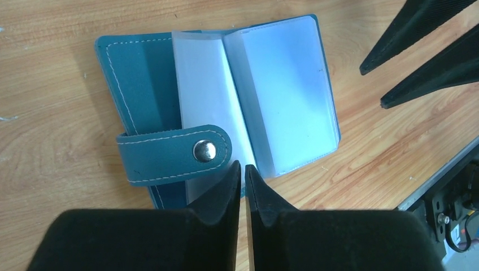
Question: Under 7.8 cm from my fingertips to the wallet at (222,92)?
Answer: yep

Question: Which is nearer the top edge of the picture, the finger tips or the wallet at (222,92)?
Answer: the wallet at (222,92)

